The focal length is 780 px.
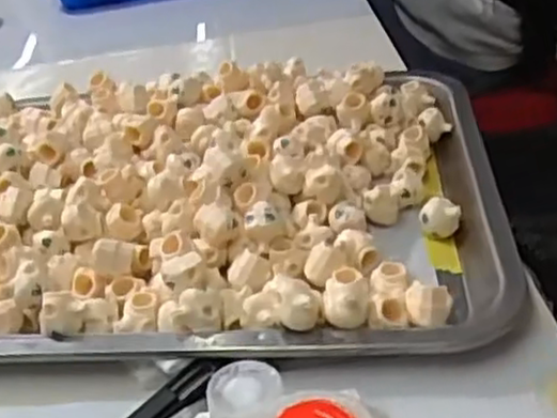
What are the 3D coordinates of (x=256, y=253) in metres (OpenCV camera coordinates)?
(-0.011, 0.022, 0.387)

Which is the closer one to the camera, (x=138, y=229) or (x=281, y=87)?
(x=138, y=229)

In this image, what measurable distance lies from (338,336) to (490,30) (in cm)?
79.7

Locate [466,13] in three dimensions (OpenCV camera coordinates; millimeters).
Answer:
(248, -258, 1013)

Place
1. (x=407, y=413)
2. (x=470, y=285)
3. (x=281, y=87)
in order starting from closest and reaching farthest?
(x=407, y=413), (x=470, y=285), (x=281, y=87)

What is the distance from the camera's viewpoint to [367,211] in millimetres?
426

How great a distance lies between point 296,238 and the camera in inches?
15.79

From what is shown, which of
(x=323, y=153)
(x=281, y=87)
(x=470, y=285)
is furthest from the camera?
(x=281, y=87)

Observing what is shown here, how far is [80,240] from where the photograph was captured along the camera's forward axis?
1.345 ft

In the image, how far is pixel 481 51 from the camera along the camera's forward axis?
1.064 meters

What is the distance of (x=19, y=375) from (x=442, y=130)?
0.281 metres

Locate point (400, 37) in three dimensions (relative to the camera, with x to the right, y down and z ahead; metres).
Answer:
(0.164, -0.230, 1.030)

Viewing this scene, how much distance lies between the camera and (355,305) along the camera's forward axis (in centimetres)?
34.4

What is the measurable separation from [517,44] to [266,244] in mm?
800

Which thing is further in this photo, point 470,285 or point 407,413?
point 470,285

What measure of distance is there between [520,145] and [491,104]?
29.5cm

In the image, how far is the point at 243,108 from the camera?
487 mm

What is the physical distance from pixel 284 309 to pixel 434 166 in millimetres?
171

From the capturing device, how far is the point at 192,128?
48.6 centimetres

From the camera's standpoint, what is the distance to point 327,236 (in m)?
0.403

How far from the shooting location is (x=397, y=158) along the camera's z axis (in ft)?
1.519

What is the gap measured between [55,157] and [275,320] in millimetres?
186

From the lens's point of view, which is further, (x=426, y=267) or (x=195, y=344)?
(x=426, y=267)
